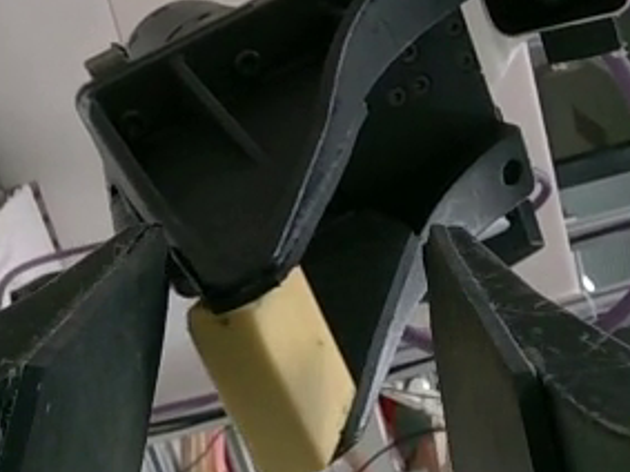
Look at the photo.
pixel 395,221 z distance from camera: 21 cm
the eraser at 274,372 z distance from camera: 14 cm
pixel 203,299 z distance from camera: 14 cm
pixel 294,274 z distance from camera: 15 cm
pixel 568,370 z distance from camera: 8 cm
pixel 254,346 z distance from camera: 14 cm
estimated depth of pixel 310,330: 15 cm
